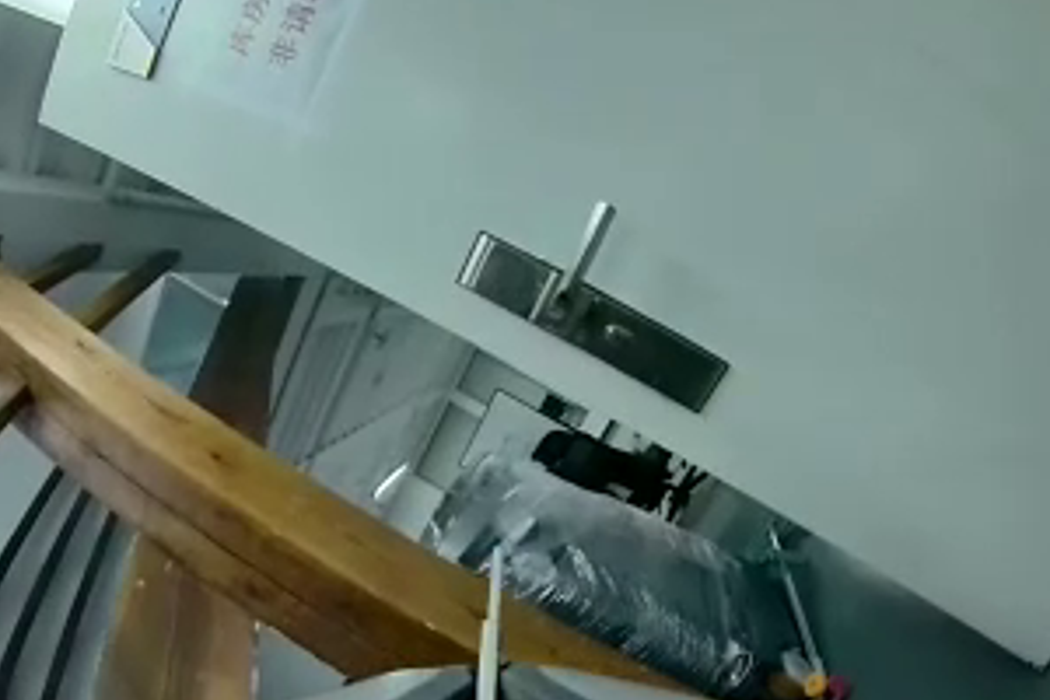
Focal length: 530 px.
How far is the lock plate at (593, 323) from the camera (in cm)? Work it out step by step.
True span ≈ 34.3 cm
Edges: (473, 248), (720, 381)
Span in pixels = sqrt((720 - 473)^2 + (381 - 248)^2) = 281 px
Depth = focal length * true span / span in pixels = 530 * 34.3 / 281 = 64.7 cm
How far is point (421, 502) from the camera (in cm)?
513.5
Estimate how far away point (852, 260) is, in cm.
53.2
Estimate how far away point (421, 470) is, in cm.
525.8
